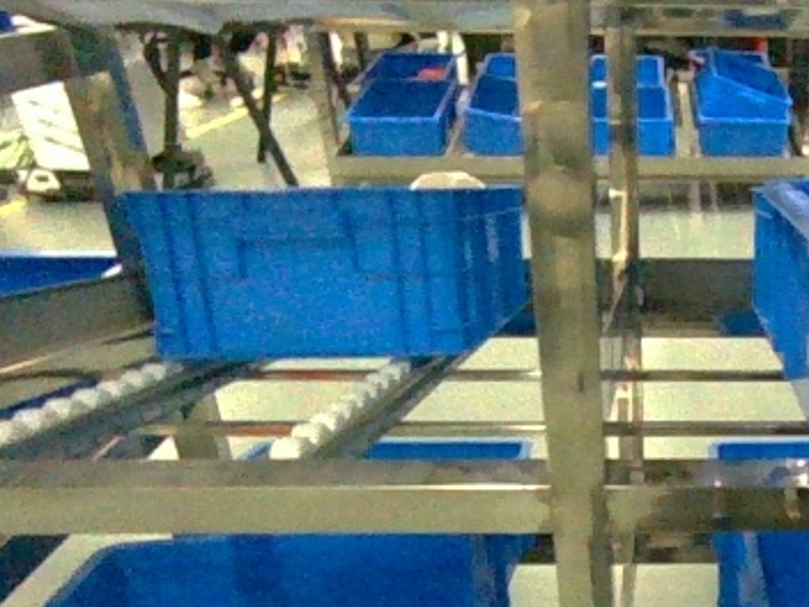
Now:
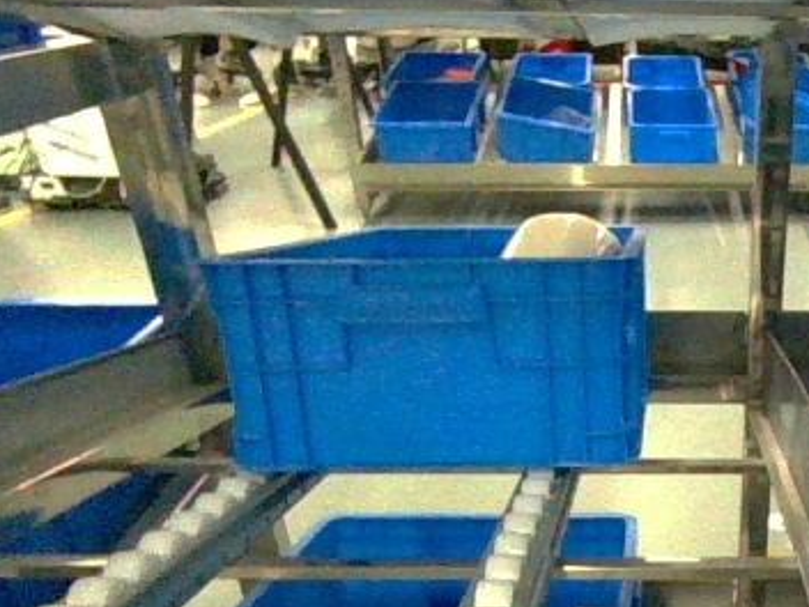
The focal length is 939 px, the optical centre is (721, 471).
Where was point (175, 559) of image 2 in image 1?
[98, 409]
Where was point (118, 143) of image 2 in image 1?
[80, 119]
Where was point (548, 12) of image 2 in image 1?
[407, 1]
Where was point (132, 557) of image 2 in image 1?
[64, 401]
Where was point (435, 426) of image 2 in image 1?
[312, 324]
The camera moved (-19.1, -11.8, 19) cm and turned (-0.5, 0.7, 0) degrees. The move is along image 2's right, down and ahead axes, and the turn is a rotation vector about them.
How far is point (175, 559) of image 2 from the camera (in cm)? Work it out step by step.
In image 1: (98, 409)
Lens distortion: small
Without the rotation = (98, 409) rotated by (0.5, -0.7, 0) degrees = (81, 400)
Shift in y = 400 - 559 = -159 px
Pixels from centre = 400 - 471 = -71 px
Depth = (focal length * move down - pixels from centre * move ahead) / shift = (939 * (-11.8) - (-71) * 19) / (-159) = (-11080.2 - (-1349)) / (-159) = -9731.2 / (-159) = 61.2 cm
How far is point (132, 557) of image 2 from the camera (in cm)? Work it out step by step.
In image 1: (64, 401)
Lens distortion: small
Without the rotation = (64, 401) rotated by (0.5, -0.7, 0) degrees = (46, 392)
Shift in y = 392 - 557 = -165 px
Pixels from centre = 392 - 471 = -79 px
Depth = (focal length * move down - pixels from centre * move ahead) / shift = (939 * (-11.8) - (-79) * 19) / (-165) = (-11080.2 - (-1501)) / (-165) = -9579.2 / (-165) = 58.1 cm
